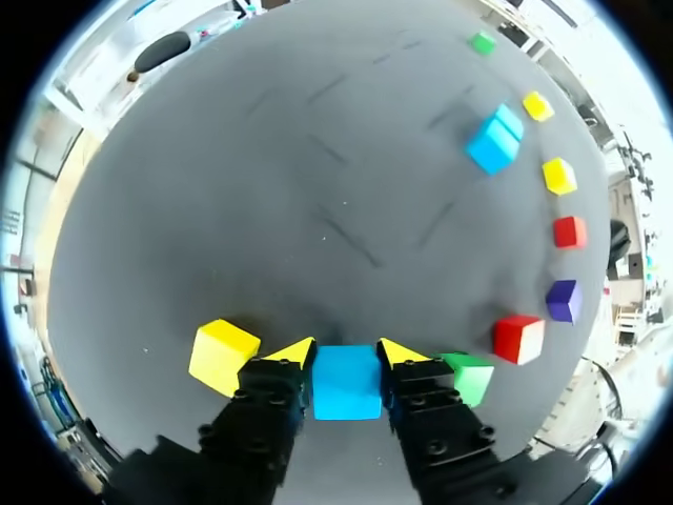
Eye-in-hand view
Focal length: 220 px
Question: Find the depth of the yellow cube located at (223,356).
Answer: 9.0 cm

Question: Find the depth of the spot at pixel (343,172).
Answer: 13.3 cm

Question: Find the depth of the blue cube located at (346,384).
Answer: 8.3 cm

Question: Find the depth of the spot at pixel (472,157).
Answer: 14.5 cm

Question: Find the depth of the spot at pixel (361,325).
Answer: 12.7 cm

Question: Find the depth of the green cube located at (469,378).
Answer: 10.2 cm

